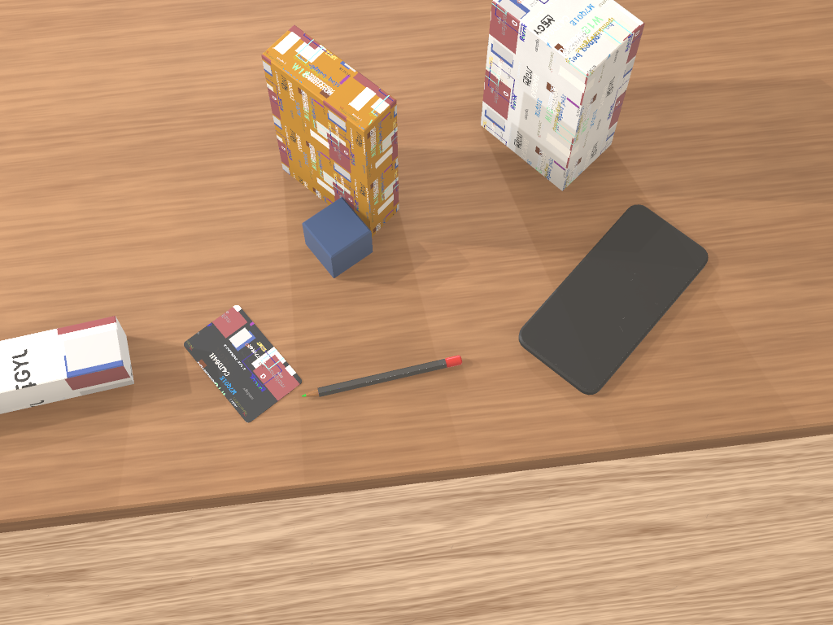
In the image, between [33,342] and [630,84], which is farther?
[630,84]

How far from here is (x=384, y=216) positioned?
1.009 metres

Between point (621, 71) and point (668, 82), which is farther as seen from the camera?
point (668, 82)

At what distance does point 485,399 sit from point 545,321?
0.259 feet

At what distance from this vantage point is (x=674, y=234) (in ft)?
3.312

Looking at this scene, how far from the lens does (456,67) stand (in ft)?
3.554

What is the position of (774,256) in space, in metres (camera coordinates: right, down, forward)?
(0.291, -0.045, 1.011)

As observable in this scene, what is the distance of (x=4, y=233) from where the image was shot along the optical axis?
1018 mm

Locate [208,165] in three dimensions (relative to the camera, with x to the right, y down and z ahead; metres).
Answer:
(-0.174, -0.123, 1.044)

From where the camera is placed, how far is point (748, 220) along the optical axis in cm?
102.4

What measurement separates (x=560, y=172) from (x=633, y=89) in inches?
4.79

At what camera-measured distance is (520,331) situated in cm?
97.6

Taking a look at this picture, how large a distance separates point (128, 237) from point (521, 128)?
13.04 inches

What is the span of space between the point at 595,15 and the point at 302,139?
240 millimetres

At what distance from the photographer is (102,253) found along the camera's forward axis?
3.315ft

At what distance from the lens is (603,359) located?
96.6 centimetres

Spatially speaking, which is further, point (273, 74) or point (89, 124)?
point (89, 124)
